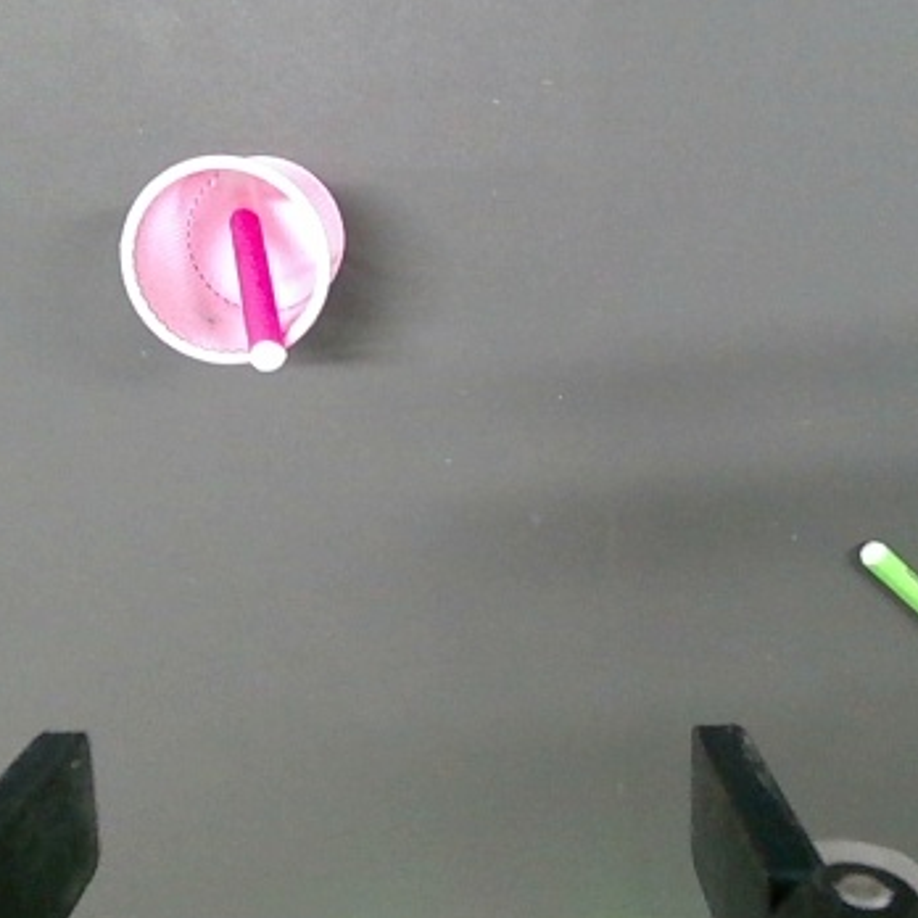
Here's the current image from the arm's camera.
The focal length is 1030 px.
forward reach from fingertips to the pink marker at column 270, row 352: 27.5 cm
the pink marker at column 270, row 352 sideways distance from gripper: Left 7.1 cm
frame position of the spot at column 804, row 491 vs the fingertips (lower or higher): Higher
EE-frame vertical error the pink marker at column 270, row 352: Up 6.3 cm
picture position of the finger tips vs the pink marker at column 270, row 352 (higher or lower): Lower
